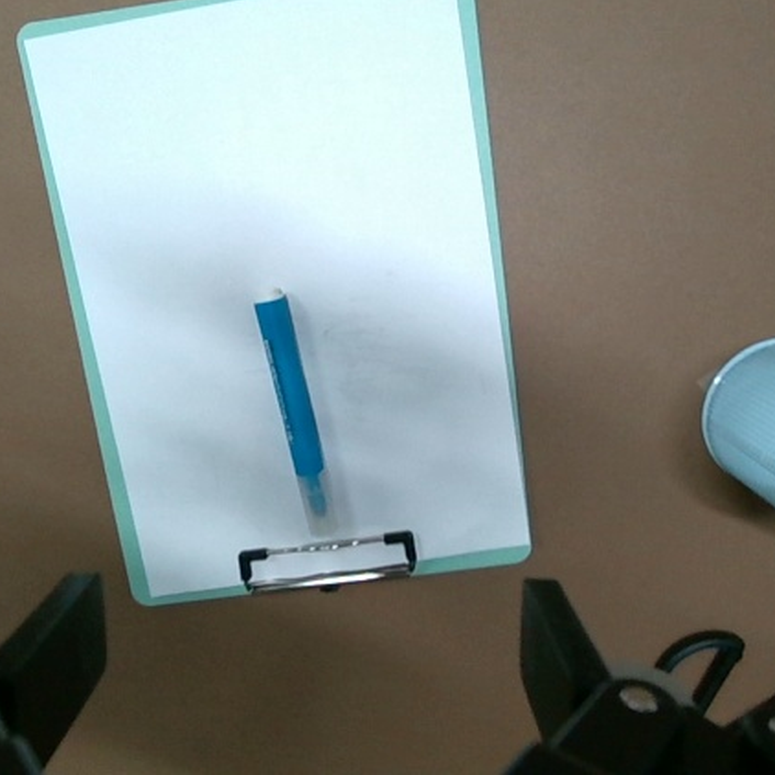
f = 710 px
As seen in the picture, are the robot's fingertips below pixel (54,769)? No
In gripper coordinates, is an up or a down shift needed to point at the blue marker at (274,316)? Up
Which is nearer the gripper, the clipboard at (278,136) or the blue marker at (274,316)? The blue marker
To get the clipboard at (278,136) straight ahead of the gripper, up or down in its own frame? Up
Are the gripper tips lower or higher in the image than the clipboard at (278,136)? Lower
